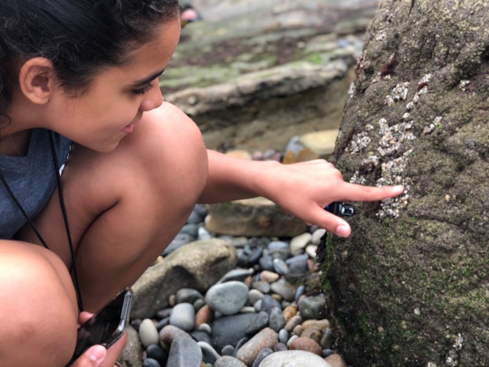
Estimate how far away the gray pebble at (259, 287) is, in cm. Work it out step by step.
Edges: (252, 282), (269, 291)
True size ~ 8.0 cm
Apparent size = sqrt((269 - 252)**2 + (291 - 282)**2) = 19 px
Focal length ~ 630 px
Depth = focal length * true size / apparent size = 630 * 8.0 / 19 = 265.3 cm
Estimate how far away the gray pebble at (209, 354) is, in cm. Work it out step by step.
Edges: (197, 342), (216, 360)
True size ~ 9.0 cm
Apparent size = sqrt((216 - 197)**2 + (360 - 342)**2) = 26 px
Depth = focal length * true size / apparent size = 630 * 9.0 / 26 = 218.1 cm
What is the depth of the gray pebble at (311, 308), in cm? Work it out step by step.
Edges: (298, 307), (324, 307)
True size ~ 9.5 cm
Apparent size = 324 - 298 = 26 px
Depth = focal length * true size / apparent size = 630 * 9.5 / 26 = 230.2 cm
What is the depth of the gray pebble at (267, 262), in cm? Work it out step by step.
Edges: (267, 255), (267, 270)
True size ~ 6.8 cm
Apparent size = 270 - 255 = 15 px
Depth = focal length * true size / apparent size = 630 * 6.8 / 15 = 285.6 cm
